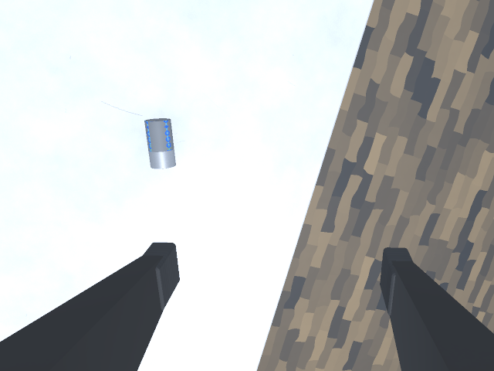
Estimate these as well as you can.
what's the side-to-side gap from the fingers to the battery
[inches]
5.7in to the left
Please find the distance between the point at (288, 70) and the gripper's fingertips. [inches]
13.0in
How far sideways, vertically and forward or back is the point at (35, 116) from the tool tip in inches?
10.5in to the left / 0.2in up / 10.1in forward
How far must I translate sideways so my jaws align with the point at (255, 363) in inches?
2.5in to the left
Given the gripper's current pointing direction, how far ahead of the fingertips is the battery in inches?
10.3in
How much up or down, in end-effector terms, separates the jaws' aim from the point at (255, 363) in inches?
13.4in down
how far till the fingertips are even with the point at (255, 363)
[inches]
11.1in
